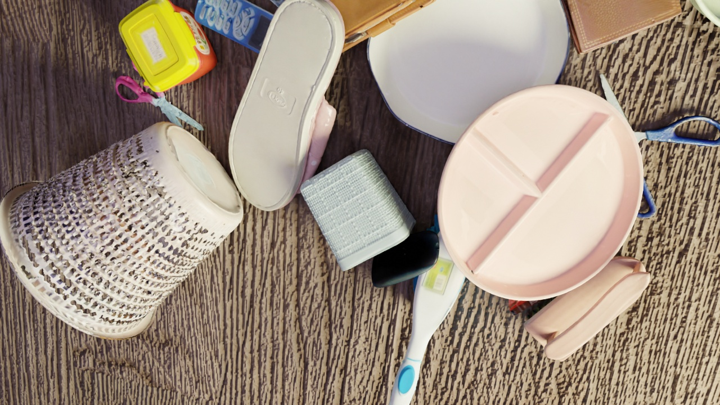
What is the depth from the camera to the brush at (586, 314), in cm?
58.8
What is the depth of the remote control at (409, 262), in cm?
60.6
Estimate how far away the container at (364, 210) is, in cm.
61.0
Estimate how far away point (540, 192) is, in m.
0.530
